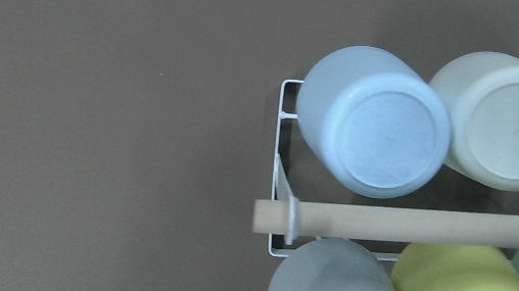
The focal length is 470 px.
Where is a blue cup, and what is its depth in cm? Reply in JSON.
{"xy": [381, 124], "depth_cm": 23.6}
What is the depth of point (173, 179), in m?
0.359
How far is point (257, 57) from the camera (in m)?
0.361
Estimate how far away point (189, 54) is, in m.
0.358
